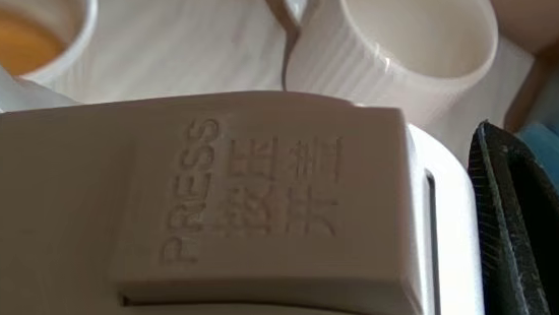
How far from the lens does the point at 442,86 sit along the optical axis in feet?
1.06

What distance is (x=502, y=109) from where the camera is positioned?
0.45 metres

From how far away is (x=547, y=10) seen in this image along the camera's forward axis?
452 mm

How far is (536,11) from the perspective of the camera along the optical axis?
45.6 centimetres

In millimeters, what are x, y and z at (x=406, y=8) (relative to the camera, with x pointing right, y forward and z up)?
(74, 373, 86)

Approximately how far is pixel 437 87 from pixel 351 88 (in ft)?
0.15

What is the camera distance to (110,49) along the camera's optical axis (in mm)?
378

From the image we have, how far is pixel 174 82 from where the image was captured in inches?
15.03

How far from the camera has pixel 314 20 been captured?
352mm

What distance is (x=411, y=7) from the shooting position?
372 millimetres

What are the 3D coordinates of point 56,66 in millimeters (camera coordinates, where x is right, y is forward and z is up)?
(-83, 262, 34)

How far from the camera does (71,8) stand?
297 mm

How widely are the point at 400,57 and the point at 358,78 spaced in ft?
0.23

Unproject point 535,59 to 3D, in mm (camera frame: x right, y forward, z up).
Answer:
(198, 487, 76)
